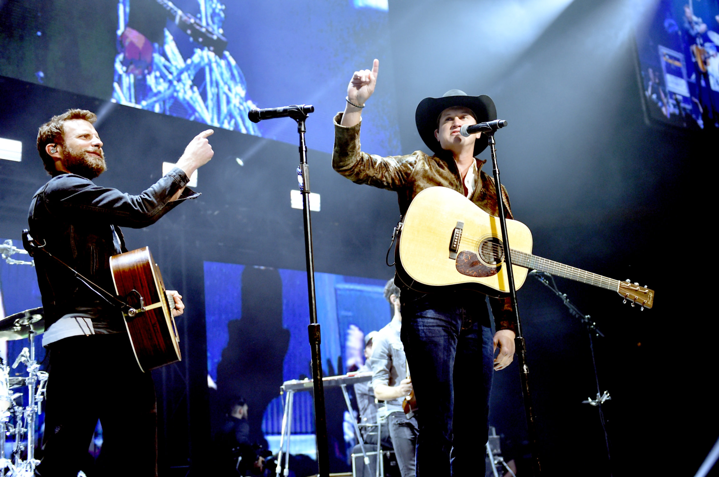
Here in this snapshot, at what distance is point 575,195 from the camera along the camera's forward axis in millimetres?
5906

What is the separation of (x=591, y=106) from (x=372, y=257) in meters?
3.83

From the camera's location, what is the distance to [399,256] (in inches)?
84.1

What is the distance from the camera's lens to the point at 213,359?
6289 mm

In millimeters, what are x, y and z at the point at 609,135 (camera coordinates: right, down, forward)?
(2826, -1172, 5637)

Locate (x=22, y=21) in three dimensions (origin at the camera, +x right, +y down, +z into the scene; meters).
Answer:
(-3.01, -1.94, 4.45)

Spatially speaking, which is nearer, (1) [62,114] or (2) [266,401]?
(1) [62,114]

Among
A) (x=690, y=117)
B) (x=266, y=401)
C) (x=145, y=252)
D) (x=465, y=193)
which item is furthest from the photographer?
(x=266, y=401)

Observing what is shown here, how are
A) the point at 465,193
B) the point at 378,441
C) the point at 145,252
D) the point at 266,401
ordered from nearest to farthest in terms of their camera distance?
1. the point at 145,252
2. the point at 465,193
3. the point at 378,441
4. the point at 266,401

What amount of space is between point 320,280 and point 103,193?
561cm

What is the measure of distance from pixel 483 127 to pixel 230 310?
16.7 feet

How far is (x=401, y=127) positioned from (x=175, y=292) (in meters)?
5.09

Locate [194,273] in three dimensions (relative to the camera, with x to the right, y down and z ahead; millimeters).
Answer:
(-2134, 453, 6441)

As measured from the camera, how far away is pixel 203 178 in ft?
20.4

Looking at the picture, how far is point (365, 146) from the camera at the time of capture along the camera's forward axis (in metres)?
6.15

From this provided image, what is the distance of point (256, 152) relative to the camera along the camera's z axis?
20.6ft

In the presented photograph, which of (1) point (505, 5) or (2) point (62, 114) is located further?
(1) point (505, 5)

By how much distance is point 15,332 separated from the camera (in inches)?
166

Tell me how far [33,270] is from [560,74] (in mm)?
6434

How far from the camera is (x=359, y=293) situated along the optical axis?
7.79m

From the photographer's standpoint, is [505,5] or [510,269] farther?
[505,5]

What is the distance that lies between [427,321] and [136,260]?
1.23 m

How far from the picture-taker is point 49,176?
534 centimetres
